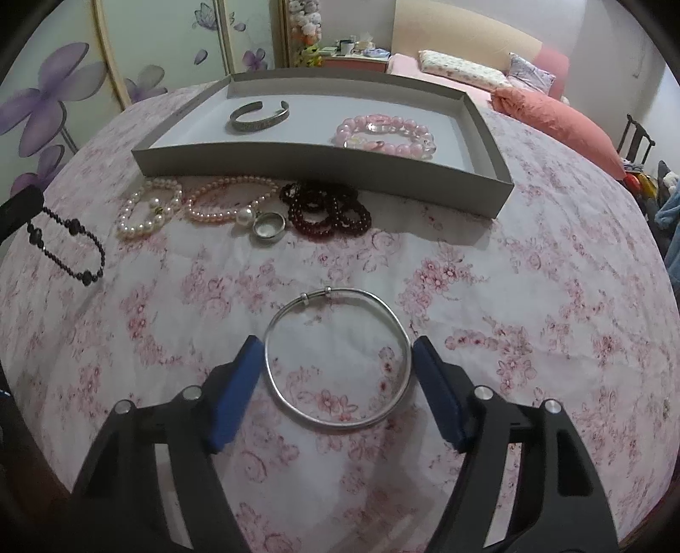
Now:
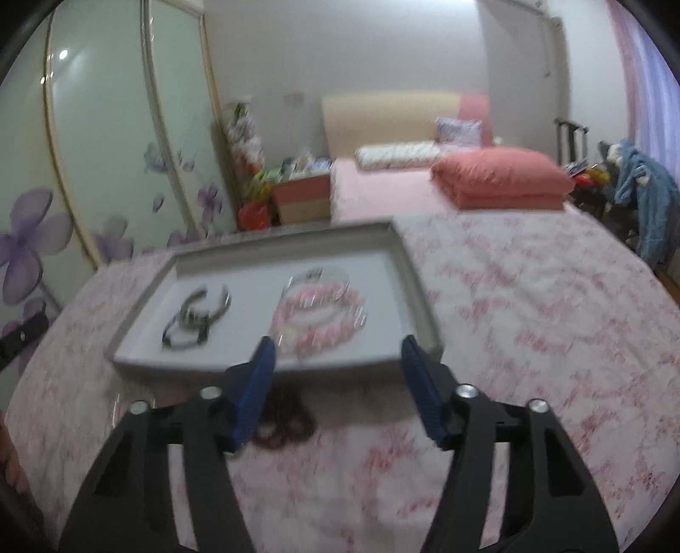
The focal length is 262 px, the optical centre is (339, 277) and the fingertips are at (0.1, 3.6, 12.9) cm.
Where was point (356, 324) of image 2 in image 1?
[425, 151]
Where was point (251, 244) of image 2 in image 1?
[316, 74]
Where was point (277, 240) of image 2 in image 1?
[348, 75]
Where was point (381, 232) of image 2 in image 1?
[453, 99]
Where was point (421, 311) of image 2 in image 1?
[489, 161]
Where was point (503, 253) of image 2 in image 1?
[558, 167]
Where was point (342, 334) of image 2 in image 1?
[410, 154]
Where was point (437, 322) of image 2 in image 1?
[507, 167]
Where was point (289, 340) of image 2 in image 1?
[355, 144]
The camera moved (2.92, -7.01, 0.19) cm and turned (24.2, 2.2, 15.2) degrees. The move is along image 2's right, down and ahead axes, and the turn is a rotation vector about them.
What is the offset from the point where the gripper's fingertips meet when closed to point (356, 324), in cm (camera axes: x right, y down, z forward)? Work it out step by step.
Same point in image 1: (425, 151)
Lens distortion: too large to triangulate
Estimated depth: about 22.1 cm
Right of the camera = (x - centre x) * depth / focal length = (356 - 339) * 22.1 / 262 = 1.4 cm
Down from the camera = (y - centre y) * depth / focal length = (324 - 277) * 22.1 / 262 = 4.0 cm
From the fingertips = (right, down, depth) - fingertips = (1.4, 4.0, 22.1) - (0.1, 3.6, 12.9) = (1.3, 0.4, 9.2) cm
Is that point where the fingertips would close? no
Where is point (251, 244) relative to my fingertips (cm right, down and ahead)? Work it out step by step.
Same point in image 1: (316, 74)
Lens distortion: too large to triangulate
Estimated depth: about 33.5 cm
Right of the camera: about -11.7 cm
Down from the camera: about -4.5 cm
From the fingertips = (right, down, depth) - fingertips = (-11.7, -4.5, 33.5) - (0.1, 3.6, 12.9) = (-11.8, -8.1, 20.6) cm
Is that point where the fingertips would close? no
